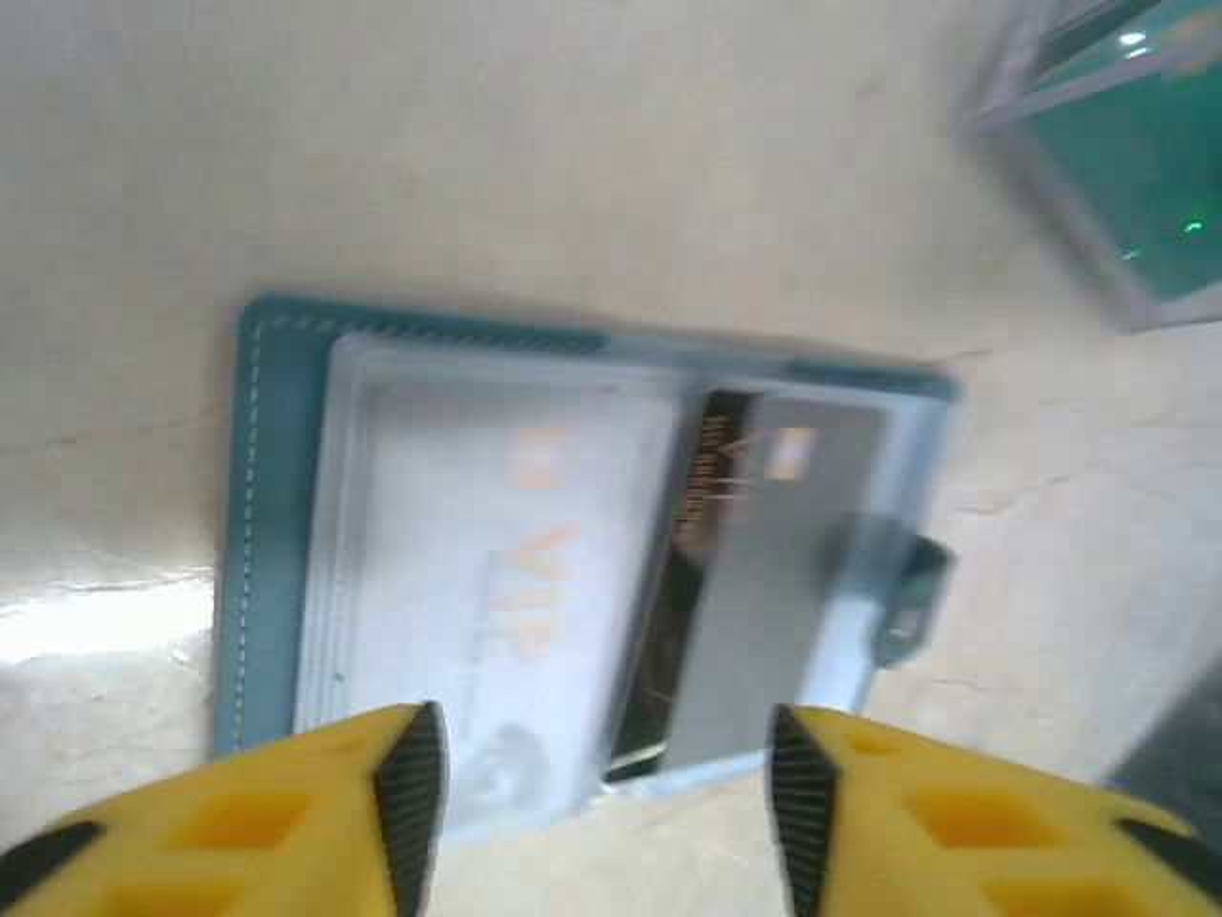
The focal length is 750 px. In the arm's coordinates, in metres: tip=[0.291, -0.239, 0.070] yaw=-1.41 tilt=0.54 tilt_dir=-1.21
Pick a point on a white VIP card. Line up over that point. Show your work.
White VIP card: pixel (495, 575)
Where the gripper would land: (480, 598)
Error right in the picture ≈ 0.004 m
Error up in the picture ≈ 0.003 m
Picture right, in the arm's axes = (cos(yaw), sin(yaw)) = (cos(-1.41), sin(-1.41)) = (0.160, -0.987)
Picture up, in the arm's axes = (-sin(yaw), cos(yaw)) = (0.987, 0.160)
Move = error right × picture right + error up × picture up = 0.004 × (0.160, -0.987) + 0.003 × (0.987, 0.160) = (0.004, -0.003) m
New position = tip + move = (0.291, -0.239) + (0.004, -0.003) = (0.295, -0.242) m
Length of the move = √(0.004² + (-0.003)²) = 0.005 m
Already lined up (within 0.02 m)? 0.005 < 0.02, so yes
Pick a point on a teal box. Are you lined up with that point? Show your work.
Teal box: pixel (1125, 155)
Where the gripper would land: (480, 598)
Error right in the picture ≈ 0.144 m
Error up in the picture ≈ 0.070 m
Picture right, in the arm's axes = (cos(yaw), sin(yaw)) = (cos(-1.41), sin(-1.41)) = (0.160, -0.987)
Picture up, in the arm's axes = (-sin(yaw), cos(yaw)) = (0.987, 0.160)
Move = error right × picture right + error up × picture up = 0.144 × (0.160, -0.987) + 0.070 × (0.987, 0.160) = (0.092, -0.131) m
New position = tip + move = (0.291, -0.239) + (0.092, -0.131) = (0.383, -0.370) m
Length of the move = √(0.092² + (-0.131)²) = 0.160 m
Lined up (within 0.02 m)? 0.160 ≥ 0.02, so no
